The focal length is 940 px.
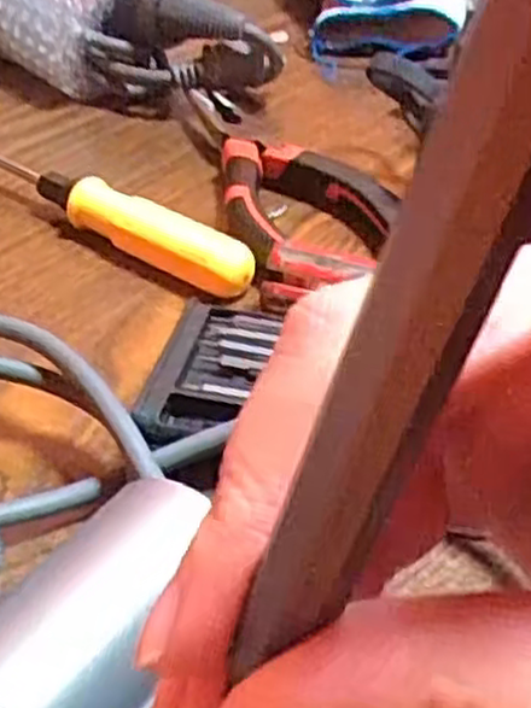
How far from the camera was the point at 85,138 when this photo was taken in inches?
16.55

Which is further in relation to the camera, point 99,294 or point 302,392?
point 99,294

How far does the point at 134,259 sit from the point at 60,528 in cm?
12.8

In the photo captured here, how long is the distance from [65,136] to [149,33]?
0.220ft

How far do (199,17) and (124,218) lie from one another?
0.434 feet

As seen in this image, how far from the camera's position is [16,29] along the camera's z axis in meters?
0.455

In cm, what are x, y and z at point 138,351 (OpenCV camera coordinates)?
(-4.2, -0.1, 31.0)

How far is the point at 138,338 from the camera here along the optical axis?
12.40 inches

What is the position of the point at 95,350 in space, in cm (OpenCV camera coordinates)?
(-5.6, -0.1, 31.0)

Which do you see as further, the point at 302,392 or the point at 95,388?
the point at 95,388

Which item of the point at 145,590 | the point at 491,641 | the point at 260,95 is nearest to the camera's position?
the point at 491,641

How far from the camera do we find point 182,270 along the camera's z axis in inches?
13.19

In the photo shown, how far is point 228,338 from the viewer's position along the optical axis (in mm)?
295

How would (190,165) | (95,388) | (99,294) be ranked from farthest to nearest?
(190,165)
(99,294)
(95,388)

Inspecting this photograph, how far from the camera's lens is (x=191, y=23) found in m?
0.426

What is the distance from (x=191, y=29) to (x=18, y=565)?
27.8cm

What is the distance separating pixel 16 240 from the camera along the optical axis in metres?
0.360

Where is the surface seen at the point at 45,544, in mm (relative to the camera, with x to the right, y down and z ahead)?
(-58, 51, 248)

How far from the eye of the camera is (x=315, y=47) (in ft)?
1.642

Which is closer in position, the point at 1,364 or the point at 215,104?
the point at 1,364

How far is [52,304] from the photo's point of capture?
0.328m

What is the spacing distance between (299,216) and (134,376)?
11.4 centimetres
